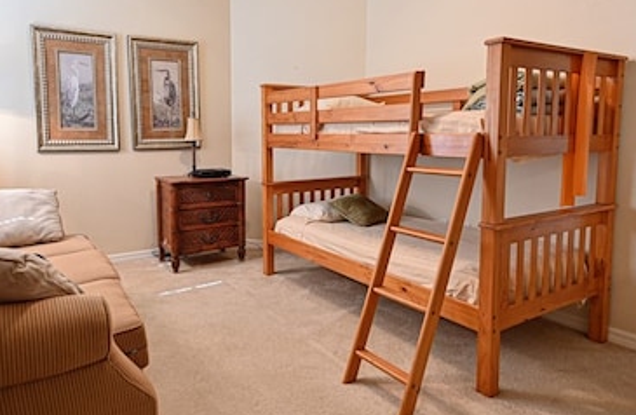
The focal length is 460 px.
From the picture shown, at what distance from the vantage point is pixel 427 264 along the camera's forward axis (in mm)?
2407

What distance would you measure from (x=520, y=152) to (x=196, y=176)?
8.53 ft

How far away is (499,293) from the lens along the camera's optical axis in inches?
84.8

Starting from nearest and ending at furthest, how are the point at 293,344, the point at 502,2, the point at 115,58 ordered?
the point at 293,344
the point at 502,2
the point at 115,58

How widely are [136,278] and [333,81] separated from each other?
2467 mm

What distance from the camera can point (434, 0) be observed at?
3.55 meters

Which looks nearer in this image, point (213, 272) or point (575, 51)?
point (575, 51)

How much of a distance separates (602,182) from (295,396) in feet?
6.51

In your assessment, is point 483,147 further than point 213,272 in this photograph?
No

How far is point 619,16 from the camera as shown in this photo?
2548 mm

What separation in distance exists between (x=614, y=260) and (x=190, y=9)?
3722mm

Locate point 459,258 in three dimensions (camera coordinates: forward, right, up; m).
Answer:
(2.47, 0.71, -0.25)

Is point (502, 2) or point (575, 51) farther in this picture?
point (502, 2)

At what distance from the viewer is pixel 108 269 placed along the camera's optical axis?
224cm

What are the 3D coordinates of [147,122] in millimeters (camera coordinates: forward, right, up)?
(3886, -1531, 759)

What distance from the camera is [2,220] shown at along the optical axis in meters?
2.56

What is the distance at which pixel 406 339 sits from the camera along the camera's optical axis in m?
2.69

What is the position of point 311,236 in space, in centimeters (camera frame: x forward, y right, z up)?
(326, -7, -19)

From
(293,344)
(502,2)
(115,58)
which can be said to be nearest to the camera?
(293,344)

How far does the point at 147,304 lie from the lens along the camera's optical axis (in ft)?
9.88

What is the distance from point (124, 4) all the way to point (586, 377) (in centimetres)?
405

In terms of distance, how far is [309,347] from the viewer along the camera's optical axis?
2540mm

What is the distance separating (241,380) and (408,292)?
90 cm
